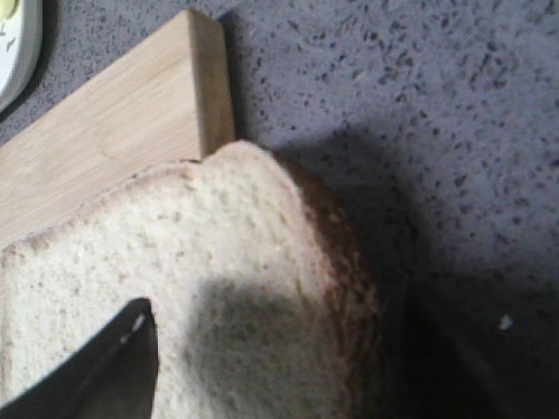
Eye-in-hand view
When the cutting board at (158,105) is dragged toward the photo's centre, which side of it trails, left or right?
left
Which thirds line would the cutting board at (158,105) have to cross the centre of the frame to reach: left or right?
right
